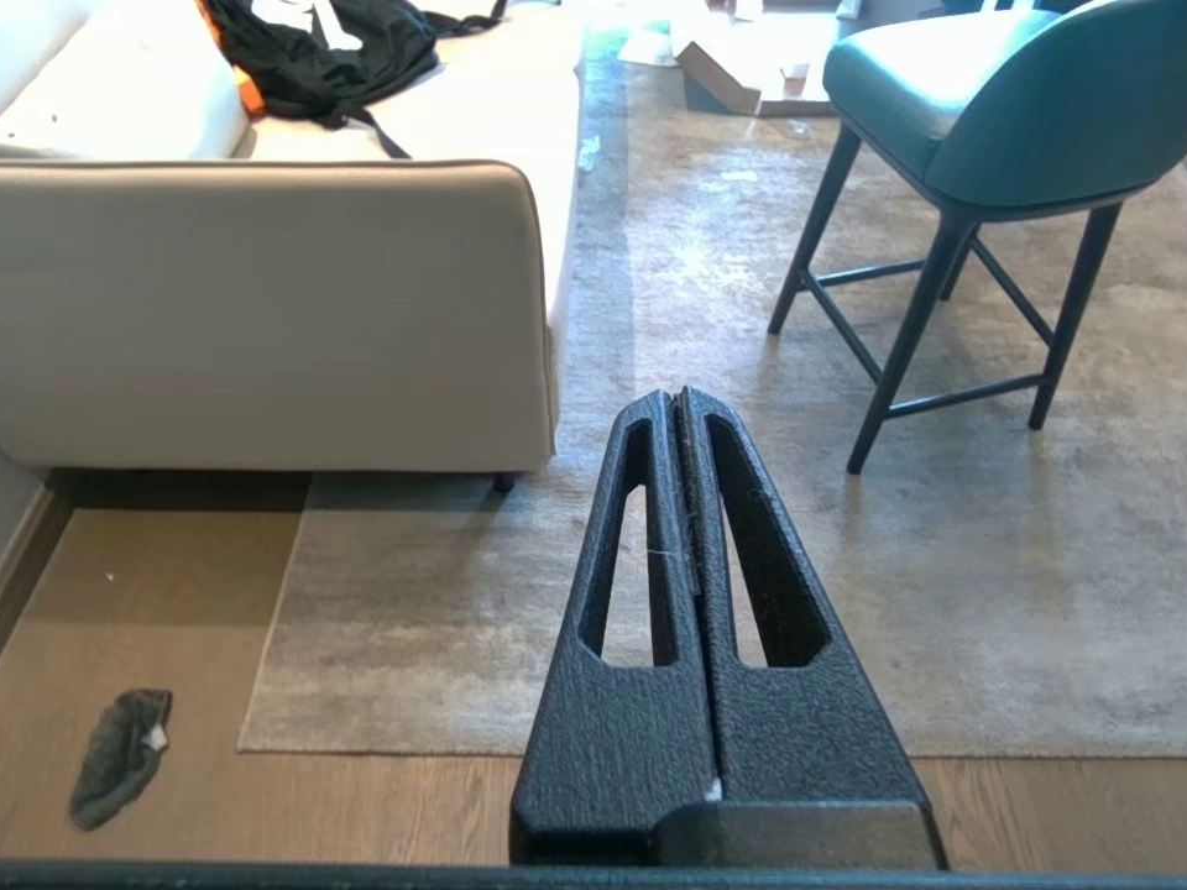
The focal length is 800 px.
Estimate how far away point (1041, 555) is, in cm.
130.2
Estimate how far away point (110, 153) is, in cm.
95.9
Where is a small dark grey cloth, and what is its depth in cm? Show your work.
Pixel: (119, 758)
Opposite edges: (86, 748), (159, 769)
Size in the image = sqrt((159 - 86)**2 + (769 - 748)**2) = 76 px
Actual size ~ 10.8 cm
Depth = focal length * actual size / size in the image = 800 * 10.8 / 76 = 113.7 cm
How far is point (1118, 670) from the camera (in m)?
1.192
